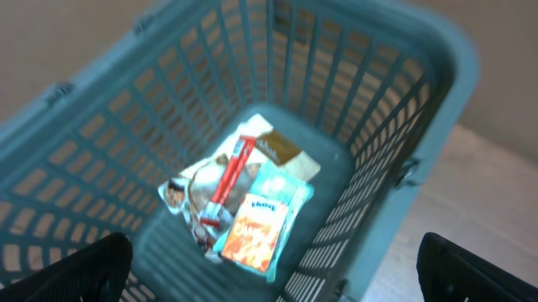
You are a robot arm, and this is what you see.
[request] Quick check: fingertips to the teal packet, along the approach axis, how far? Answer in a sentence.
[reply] Along where the gripper points, the separation between its tips and the teal packet is 0.213 m.
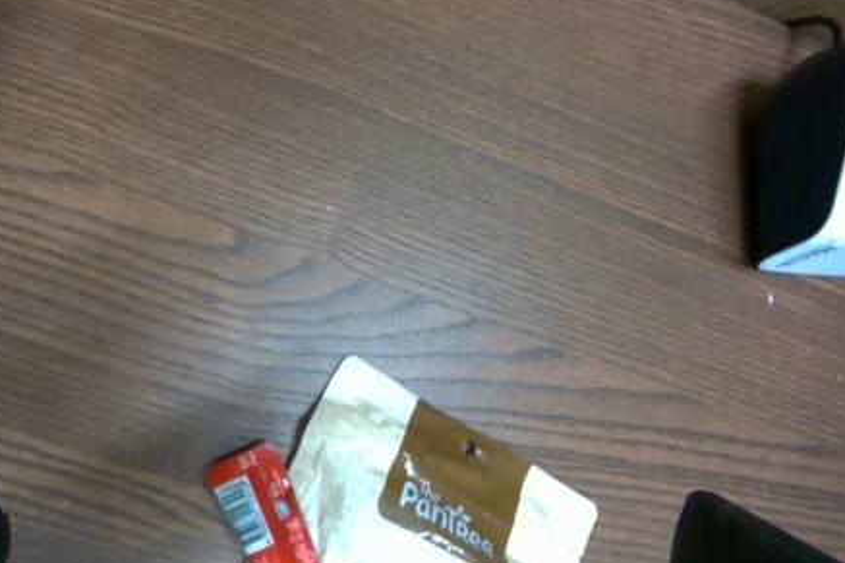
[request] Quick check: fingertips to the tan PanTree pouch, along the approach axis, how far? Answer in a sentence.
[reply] Along where the gripper points, the separation between its tips and the tan PanTree pouch is 0.143 m.
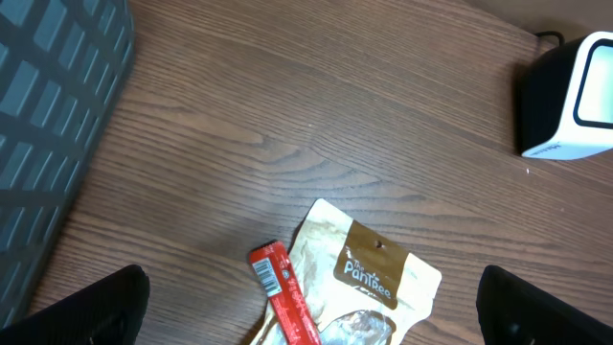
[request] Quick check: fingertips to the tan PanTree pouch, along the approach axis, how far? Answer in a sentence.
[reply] Along where the gripper points, the separation between its tips and the tan PanTree pouch is 0.141 m.
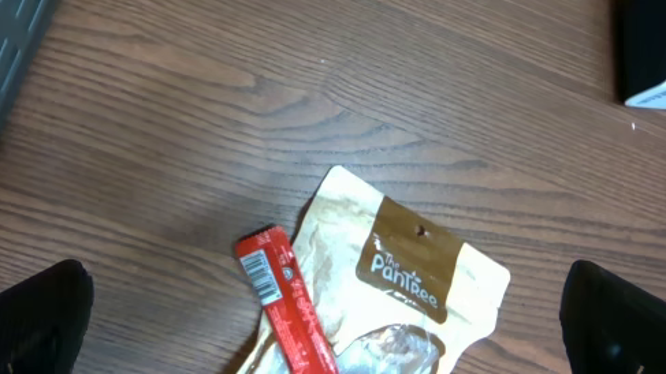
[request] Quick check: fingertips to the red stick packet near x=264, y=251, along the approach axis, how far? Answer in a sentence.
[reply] Along where the gripper points, the separation between its tips and the red stick packet is 0.148 m.
